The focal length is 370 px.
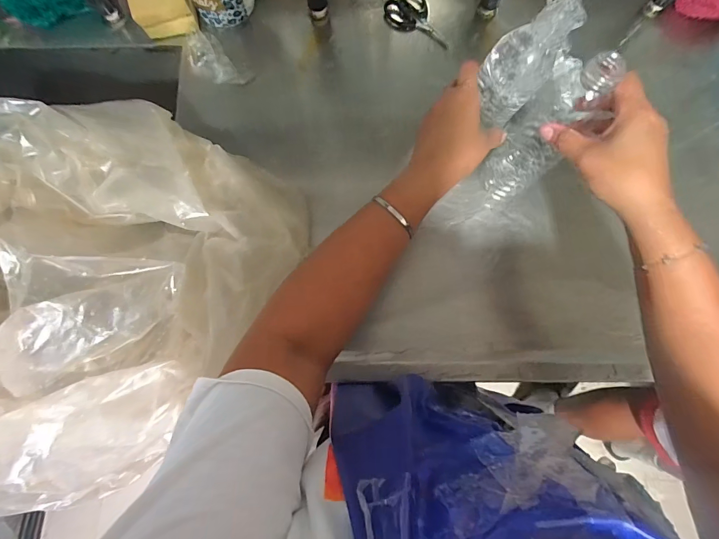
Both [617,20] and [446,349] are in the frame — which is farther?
[617,20]

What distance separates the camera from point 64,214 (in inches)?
17.17

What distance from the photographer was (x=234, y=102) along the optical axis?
55.5 centimetres

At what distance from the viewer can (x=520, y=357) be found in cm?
47.2

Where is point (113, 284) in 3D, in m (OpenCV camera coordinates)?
(-0.264, 0.016, 0.402)

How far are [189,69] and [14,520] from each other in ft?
4.823

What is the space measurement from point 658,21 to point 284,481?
767 mm

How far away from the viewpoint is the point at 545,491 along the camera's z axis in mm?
191

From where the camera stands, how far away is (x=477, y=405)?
0.471 m

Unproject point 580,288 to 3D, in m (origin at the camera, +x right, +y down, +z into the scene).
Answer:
(0.294, 0.025, 0.497)

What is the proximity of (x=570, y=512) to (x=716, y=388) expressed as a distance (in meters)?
0.202

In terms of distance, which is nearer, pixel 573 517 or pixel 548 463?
pixel 573 517

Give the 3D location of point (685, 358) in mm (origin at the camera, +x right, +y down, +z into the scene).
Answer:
(258, 70, 297)

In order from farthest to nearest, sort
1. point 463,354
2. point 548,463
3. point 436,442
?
point 463,354 → point 436,442 → point 548,463

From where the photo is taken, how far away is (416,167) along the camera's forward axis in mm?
345

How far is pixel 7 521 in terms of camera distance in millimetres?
1124

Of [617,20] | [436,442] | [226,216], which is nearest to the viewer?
[436,442]

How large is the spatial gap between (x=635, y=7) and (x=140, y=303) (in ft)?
2.643

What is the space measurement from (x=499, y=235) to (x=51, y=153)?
528 millimetres

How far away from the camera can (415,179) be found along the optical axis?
342mm

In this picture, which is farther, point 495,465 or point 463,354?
point 463,354

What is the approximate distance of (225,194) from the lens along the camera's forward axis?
1.400 feet

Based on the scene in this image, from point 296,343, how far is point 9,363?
293 mm
